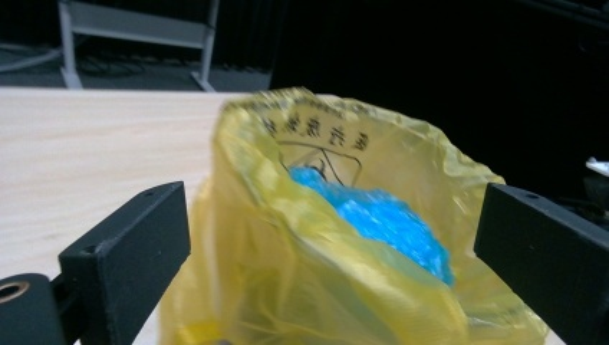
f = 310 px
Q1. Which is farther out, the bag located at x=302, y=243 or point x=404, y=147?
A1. point x=404, y=147

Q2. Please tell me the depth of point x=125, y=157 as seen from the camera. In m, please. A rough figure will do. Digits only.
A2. 0.36

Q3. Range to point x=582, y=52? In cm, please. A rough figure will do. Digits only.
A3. 101

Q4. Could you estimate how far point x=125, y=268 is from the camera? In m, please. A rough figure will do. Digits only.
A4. 0.06

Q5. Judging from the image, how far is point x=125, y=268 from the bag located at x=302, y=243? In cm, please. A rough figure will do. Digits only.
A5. 4

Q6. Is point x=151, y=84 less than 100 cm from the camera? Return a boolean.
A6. False

